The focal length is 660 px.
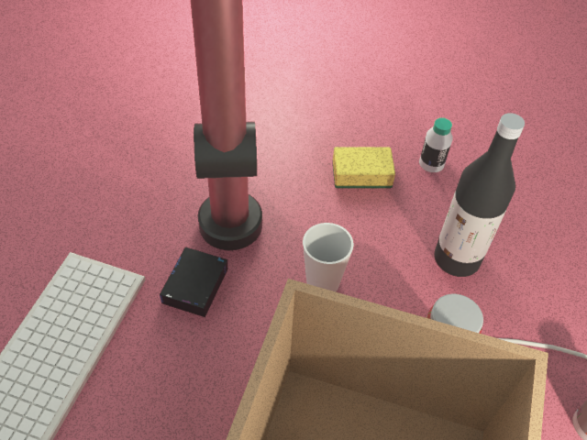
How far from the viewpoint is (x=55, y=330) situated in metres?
0.947

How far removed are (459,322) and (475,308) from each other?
0.105 feet

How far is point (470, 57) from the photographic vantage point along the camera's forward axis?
4.566ft

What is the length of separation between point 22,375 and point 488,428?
0.631m

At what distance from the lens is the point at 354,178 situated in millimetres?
1134

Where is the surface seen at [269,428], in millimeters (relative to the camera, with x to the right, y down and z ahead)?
(-32, 279, 883)

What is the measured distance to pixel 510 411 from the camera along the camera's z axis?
0.774 metres

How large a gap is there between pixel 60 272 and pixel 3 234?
0.143 meters

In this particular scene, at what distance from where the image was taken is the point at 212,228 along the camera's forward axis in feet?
3.434

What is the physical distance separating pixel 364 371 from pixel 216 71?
0.430 metres

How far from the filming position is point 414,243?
1.087 m

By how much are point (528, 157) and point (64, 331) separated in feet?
2.801

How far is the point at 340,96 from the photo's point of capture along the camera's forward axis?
1302 mm

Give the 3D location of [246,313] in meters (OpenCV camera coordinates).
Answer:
(-0.071, 0.140, 0.995)

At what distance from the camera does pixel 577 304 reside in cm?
102.5

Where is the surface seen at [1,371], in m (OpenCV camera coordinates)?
(-0.402, 0.209, 0.905)

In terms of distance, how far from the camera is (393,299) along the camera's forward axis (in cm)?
101.9

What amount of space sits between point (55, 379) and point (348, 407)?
1.321 ft
